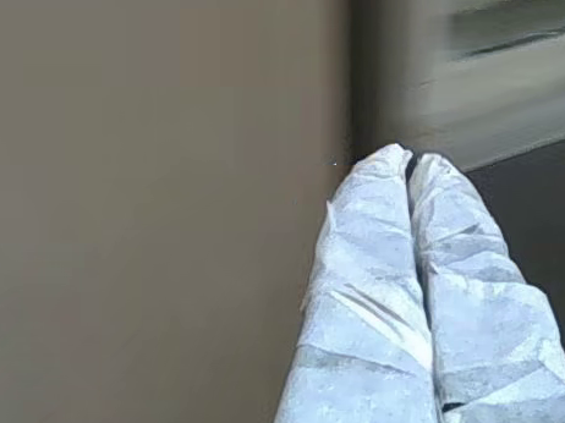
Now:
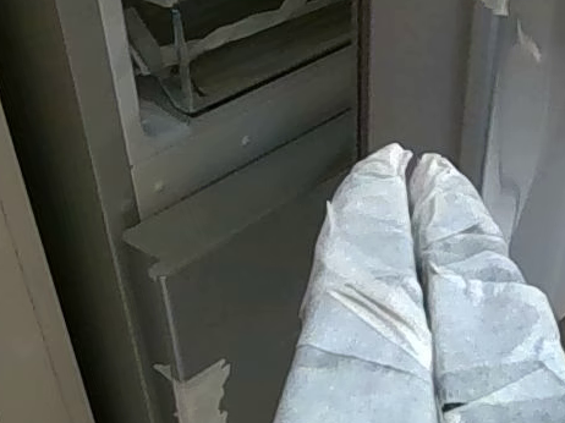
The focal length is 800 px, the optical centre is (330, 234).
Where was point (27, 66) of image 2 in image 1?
out of view
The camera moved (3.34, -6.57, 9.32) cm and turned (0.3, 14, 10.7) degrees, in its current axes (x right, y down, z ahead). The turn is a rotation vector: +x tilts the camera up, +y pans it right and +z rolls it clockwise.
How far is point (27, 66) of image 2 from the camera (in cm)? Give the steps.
Match in image 1: out of view, so can't triangulate
Estimated depth ≈ 49.8 cm
